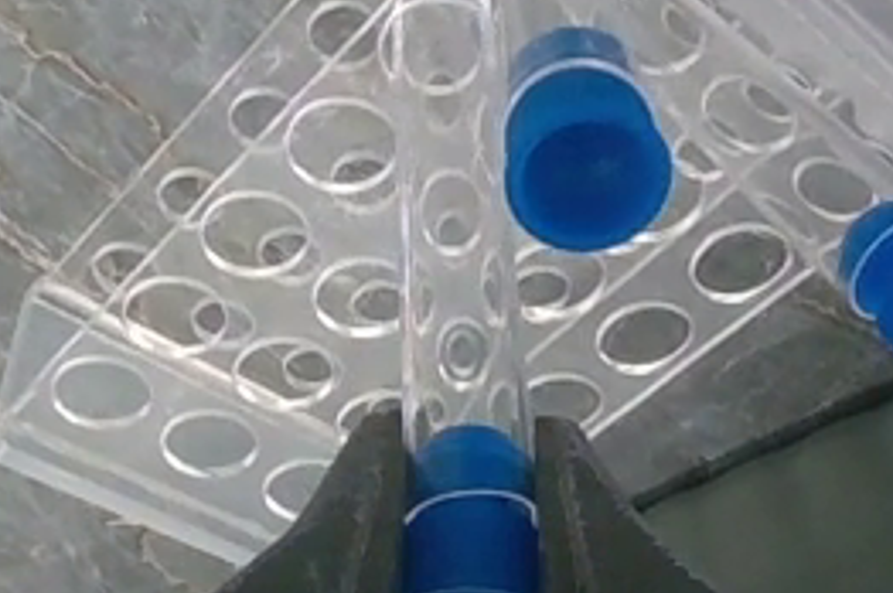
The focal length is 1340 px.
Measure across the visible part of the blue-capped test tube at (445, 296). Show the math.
Real size ~ 1.1 cm
Endpoints: (408, 298), (513, 294)
Size in the image = sqrt((513 - 408)**2 + (298 - 294)**2) = 105 px
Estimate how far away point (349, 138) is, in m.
0.204
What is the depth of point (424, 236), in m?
0.144
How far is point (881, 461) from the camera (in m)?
0.243
